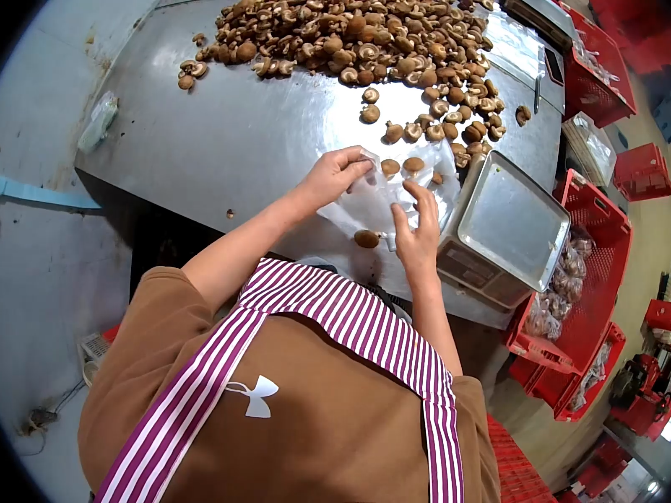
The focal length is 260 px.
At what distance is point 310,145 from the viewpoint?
1.934 ft

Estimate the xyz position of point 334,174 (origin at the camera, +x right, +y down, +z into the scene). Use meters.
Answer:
(-0.003, -0.109, 0.358)

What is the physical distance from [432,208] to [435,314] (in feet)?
0.555

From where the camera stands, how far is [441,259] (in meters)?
0.573

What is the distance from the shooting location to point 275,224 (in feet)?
1.165

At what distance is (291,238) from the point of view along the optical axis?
63.4 centimetres

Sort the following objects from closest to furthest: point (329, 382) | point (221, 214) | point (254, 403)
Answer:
point (254, 403), point (329, 382), point (221, 214)

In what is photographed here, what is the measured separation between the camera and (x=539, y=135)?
21.66 inches

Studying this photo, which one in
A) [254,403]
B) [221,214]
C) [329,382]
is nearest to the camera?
[254,403]

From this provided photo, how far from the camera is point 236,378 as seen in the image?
0.175 metres

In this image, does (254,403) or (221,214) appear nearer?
(254,403)

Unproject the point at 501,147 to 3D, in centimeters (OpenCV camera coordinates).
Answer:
(47.0, -30.1, 57.8)

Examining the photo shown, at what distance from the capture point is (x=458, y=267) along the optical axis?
571mm

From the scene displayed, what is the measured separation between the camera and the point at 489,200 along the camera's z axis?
0.496 m

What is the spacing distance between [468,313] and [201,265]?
26.19 inches

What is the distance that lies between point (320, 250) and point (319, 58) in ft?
1.685

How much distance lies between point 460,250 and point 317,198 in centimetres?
36.2

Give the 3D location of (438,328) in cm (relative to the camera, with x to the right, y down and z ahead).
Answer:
(16.5, 12.4, 37.9)

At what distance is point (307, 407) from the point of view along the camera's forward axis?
17.6 cm

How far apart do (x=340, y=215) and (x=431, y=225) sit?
270 millimetres

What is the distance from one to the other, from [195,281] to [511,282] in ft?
2.321

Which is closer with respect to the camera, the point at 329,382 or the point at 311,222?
the point at 329,382
